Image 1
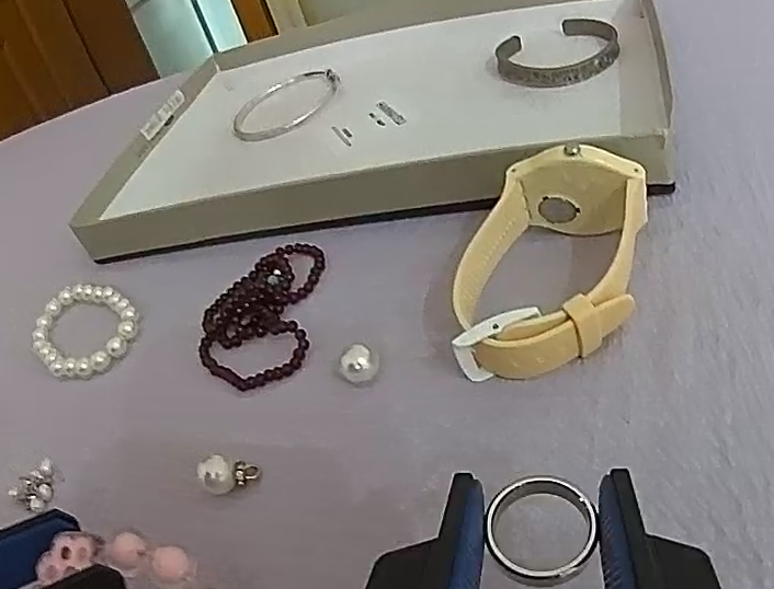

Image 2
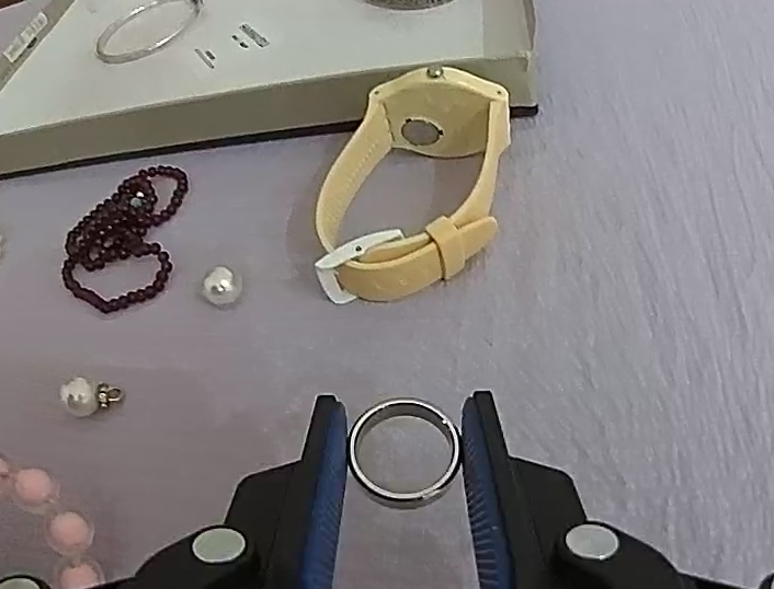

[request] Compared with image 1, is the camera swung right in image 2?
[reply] yes
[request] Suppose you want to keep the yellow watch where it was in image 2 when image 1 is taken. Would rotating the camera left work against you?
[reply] yes
